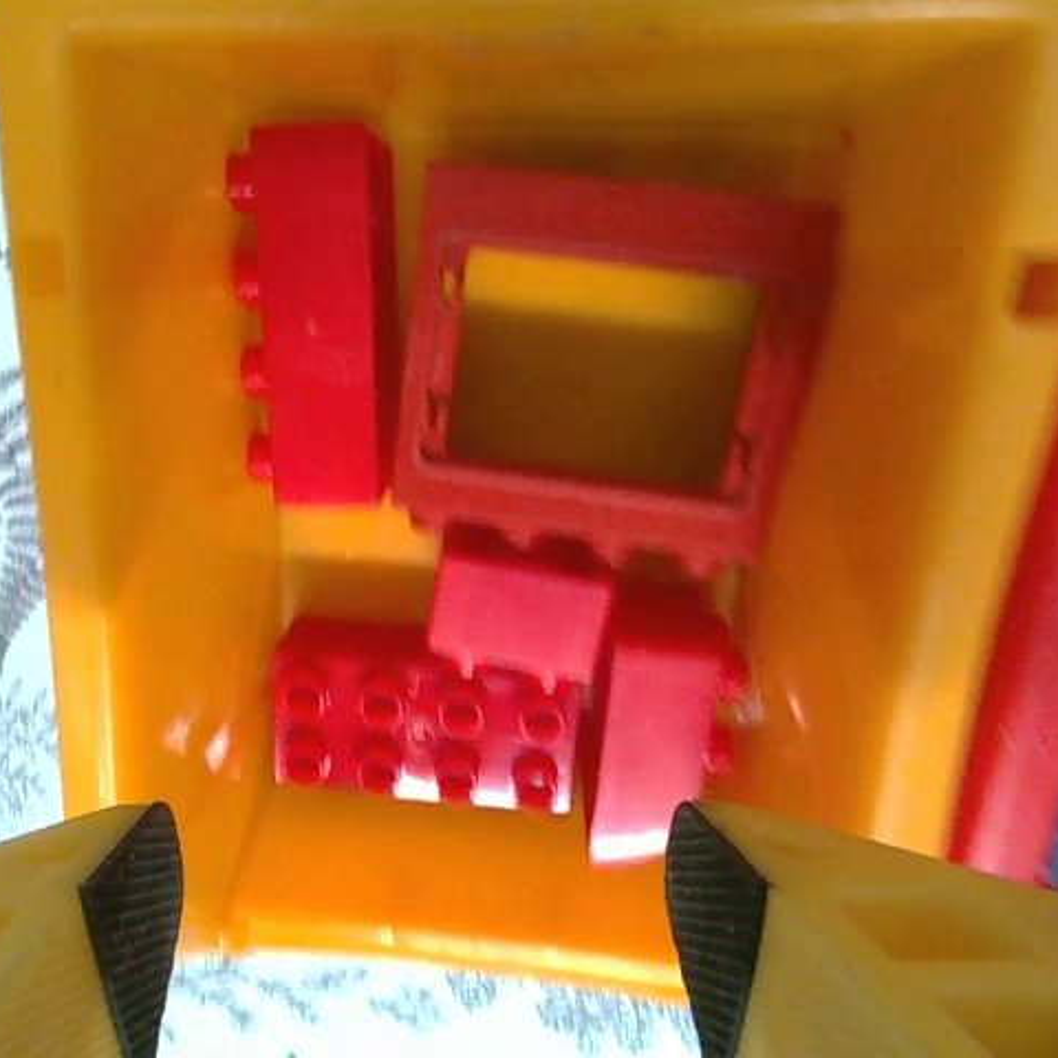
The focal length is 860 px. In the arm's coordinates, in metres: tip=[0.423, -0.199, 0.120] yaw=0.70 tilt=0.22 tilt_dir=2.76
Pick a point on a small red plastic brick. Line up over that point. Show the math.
Small red plastic brick: pixel (314, 181)
Where the gripper would land: (455, 628)
Gap right in the image ≈ -0.022 m
Gap up in the image ≈ 0.076 m
Image right, in the arm's axes = (cos(yaw), sin(yaw)) = (cos(0.70), sin(0.70)) = (0.765, 0.644)
Image up, in the arm's axes = (-sin(yaw), cos(yaw)) = (-0.644, 0.765)
Move = gap right × image right + gap up × image up = -0.022 × (0.765, 0.644) + 0.076 × (-0.644, 0.765) = (-0.066, 0.044) m
New position = tip + move = (0.423, -0.199) + (-0.066, 0.044) = (0.357, -0.155) m
Distance to move = √((-0.066)² + 0.044²) = 0.079 m
Lined up to begin with (within 0.02 m)? 0.079 ≥ 0.02, so no
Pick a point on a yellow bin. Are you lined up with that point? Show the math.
Yellow bin: pixel (944, 122)
Where the gripper would land: (455, 628)
Gap right in the image ≈ 0.058 m
Gap up in the image ≈ 0.077 m
Image right, in the arm's axes = (cos(yaw), sin(yaw)) = (cos(0.70), sin(0.70)) = (0.765, 0.644)
Image up, in the arm's axes = (-sin(yaw), cos(yaw)) = (-0.644, 0.765)
Move = gap right × image right + gap up × image up = 0.058 × (0.765, 0.644) + 0.077 × (-0.644, 0.765) = (-0.005, 0.096) m
New position = tip + move = (0.423, -0.199) + (-0.005, 0.096) = (0.418, -0.103) m
Distance to move = √((-0.005)² + 0.096²) = 0.096 m
Lined up (within 0.02 m)? 0.096 ≥ 0.02, so no
